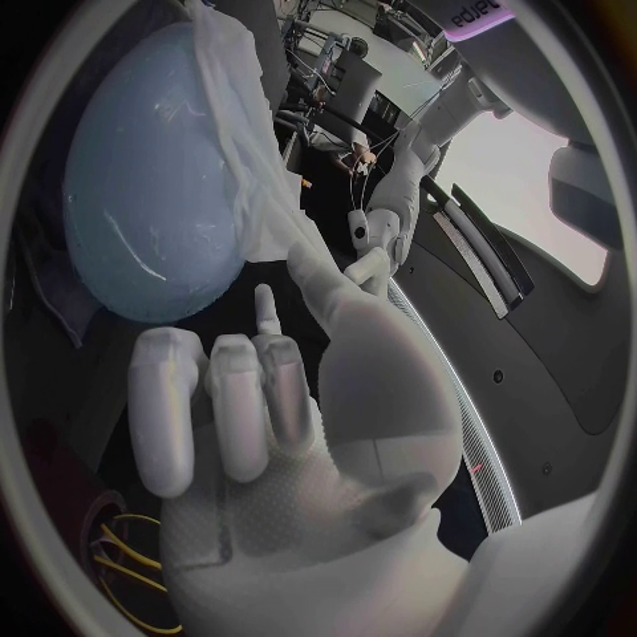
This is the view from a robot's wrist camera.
<question>Length of the straight line joining the spot at pixel x=413, y=312 and the spot at pixel x=435, y=236? Measure in meters. Return JSON.</question>
<answer>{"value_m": 0.69}</answer>
<question>How far is the spot at pixel x=442, y=299 away from the spot at pixel x=435, y=307? Measure in meters. Return JSON.</question>
<answer>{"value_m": 0.09}</answer>
<question>For the spot at pixel x=324, y=222 and the spot at pixel x=435, y=307, which is farther from the camera? Return JSON.</question>
<answer>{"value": "spot at pixel x=324, y=222"}</answer>
